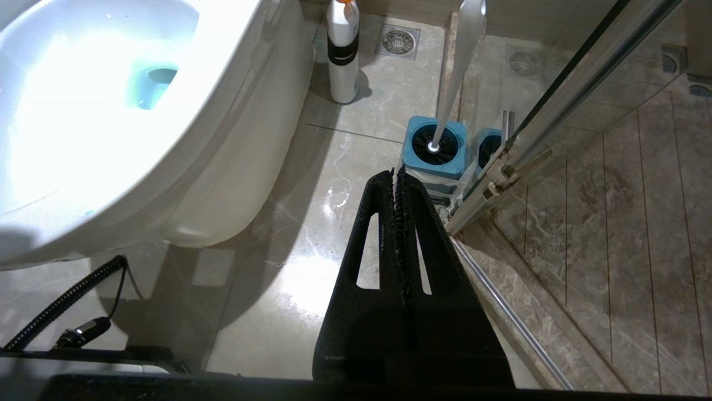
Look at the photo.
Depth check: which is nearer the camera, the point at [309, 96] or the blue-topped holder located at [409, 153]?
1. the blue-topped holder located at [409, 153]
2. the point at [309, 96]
1

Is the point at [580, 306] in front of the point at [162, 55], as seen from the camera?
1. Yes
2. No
2

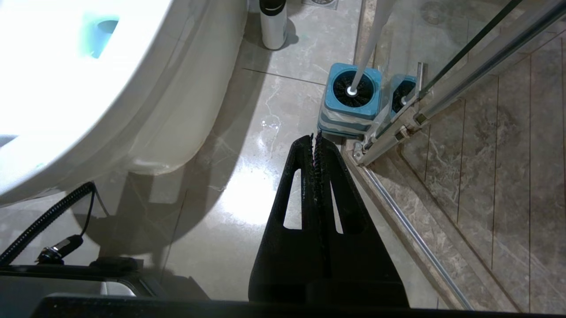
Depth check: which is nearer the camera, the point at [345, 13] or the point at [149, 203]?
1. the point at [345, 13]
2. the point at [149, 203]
2

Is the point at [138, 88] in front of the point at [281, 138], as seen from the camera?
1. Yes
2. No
1

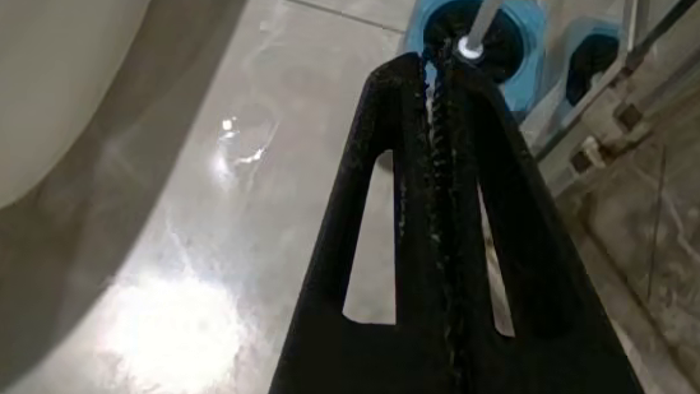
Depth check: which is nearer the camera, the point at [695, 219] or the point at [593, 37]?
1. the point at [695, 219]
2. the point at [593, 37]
2

